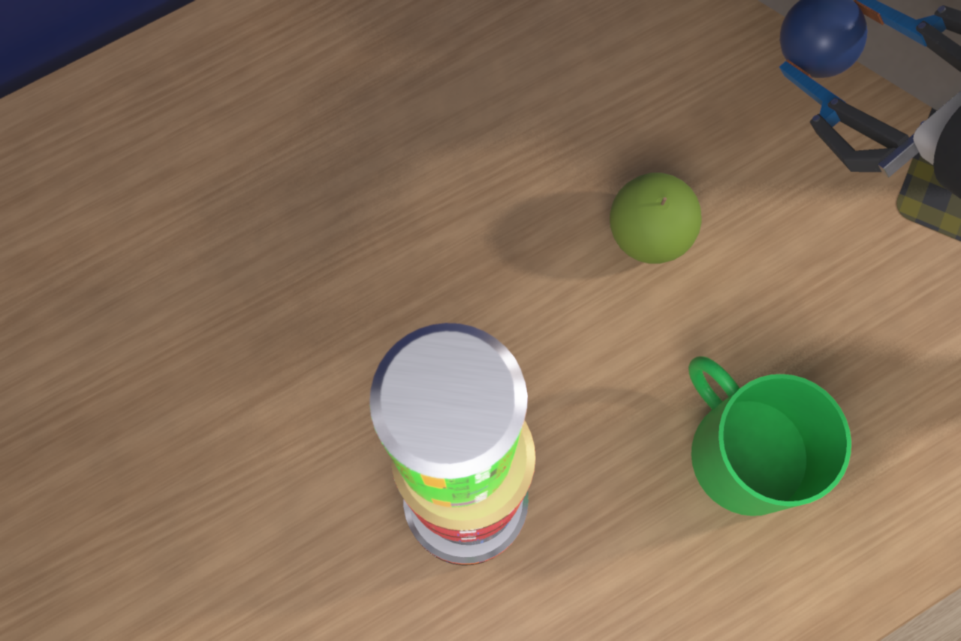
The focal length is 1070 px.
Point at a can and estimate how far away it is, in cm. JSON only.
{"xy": [450, 411], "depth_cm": 35.5}
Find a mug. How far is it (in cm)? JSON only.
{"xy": [767, 441], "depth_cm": 80.0}
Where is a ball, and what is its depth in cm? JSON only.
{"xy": [823, 36], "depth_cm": 70.0}
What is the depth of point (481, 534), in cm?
54.3
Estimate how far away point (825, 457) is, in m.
0.75
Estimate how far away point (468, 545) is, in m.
0.71
